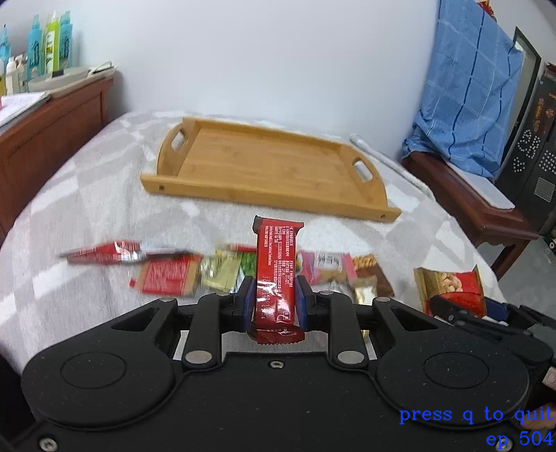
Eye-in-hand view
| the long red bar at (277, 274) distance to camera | 150 mm |
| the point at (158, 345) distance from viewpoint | 66 mm |
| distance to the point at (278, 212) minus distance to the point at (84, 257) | 142 mm |
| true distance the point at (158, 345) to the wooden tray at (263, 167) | 375 mm |
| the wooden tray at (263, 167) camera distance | 420 mm |
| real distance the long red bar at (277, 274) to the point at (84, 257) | 201 mm |
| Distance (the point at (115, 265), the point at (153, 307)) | 190 mm |
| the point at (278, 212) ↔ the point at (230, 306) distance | 251 mm |
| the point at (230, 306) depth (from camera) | 103 mm |
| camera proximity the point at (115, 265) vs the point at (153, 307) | the point at (153, 307) |
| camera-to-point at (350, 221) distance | 369 mm |
